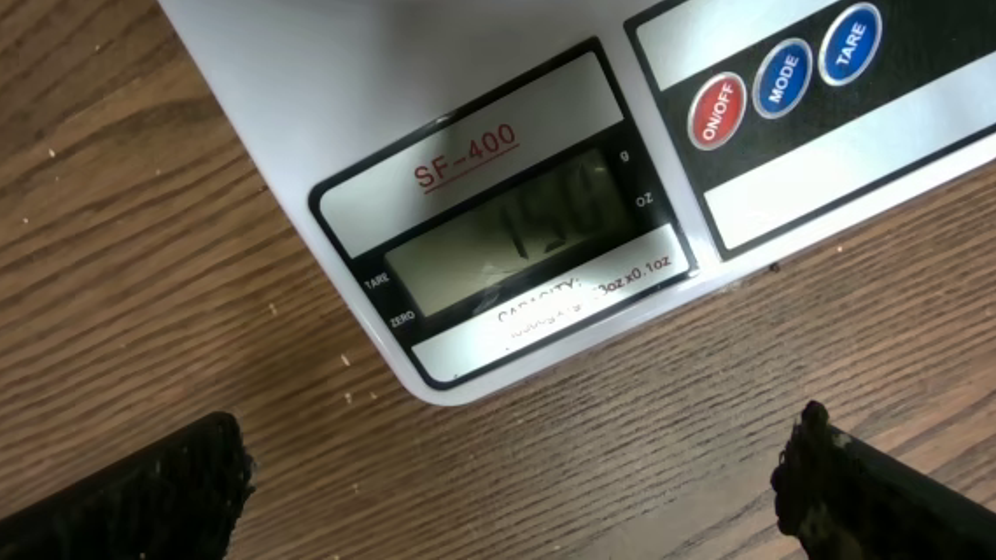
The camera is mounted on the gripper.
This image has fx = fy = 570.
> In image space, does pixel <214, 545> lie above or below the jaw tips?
Below
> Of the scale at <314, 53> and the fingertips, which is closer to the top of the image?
The scale at <314, 53>
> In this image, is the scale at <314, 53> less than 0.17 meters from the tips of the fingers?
Yep
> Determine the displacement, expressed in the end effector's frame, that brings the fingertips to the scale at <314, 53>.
0.041 meters to the left, 0.058 meters up, 0.045 meters forward
